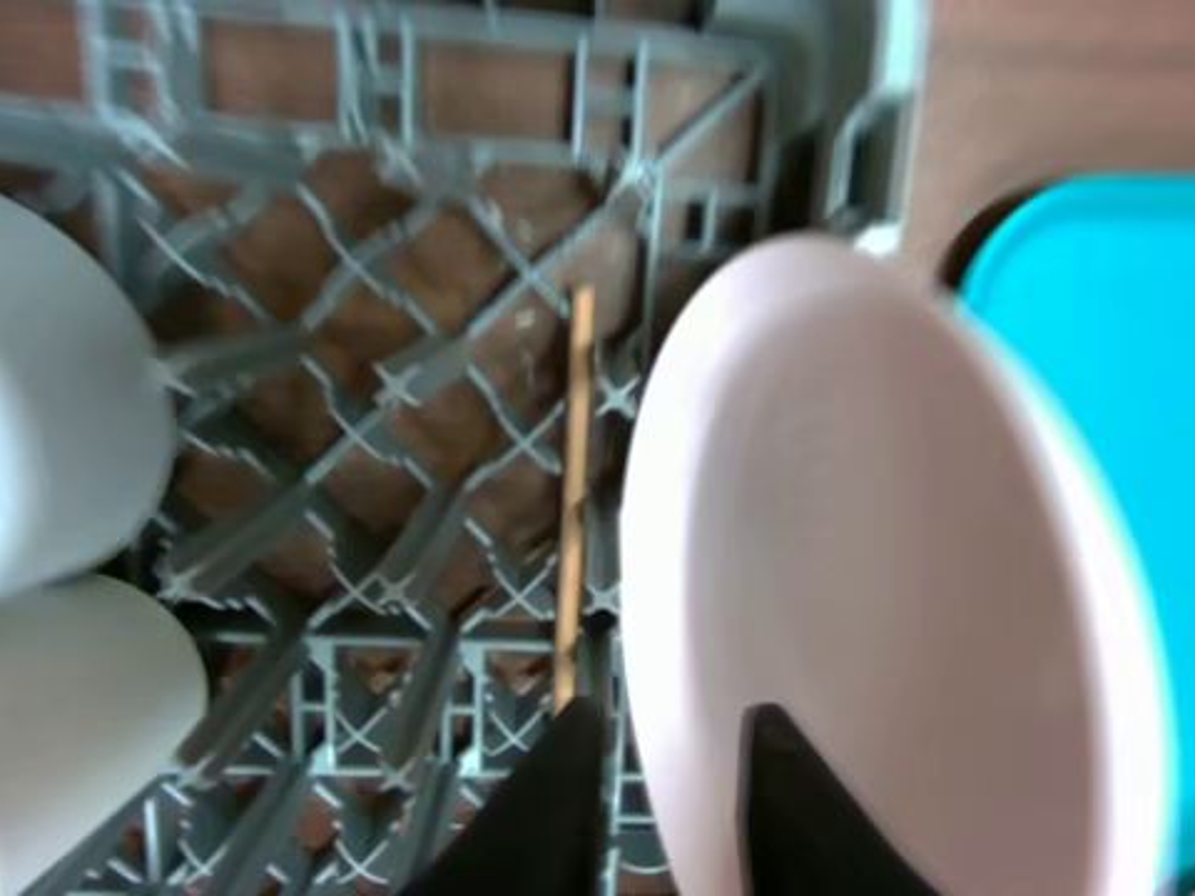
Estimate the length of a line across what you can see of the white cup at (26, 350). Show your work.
Real span ≈ 9.7 cm
Edges: (26, 210), (26, 586)
Span in the image = 586 - 210 = 376 px
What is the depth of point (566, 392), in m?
0.281
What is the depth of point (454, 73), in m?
0.258
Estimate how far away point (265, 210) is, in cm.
26.1
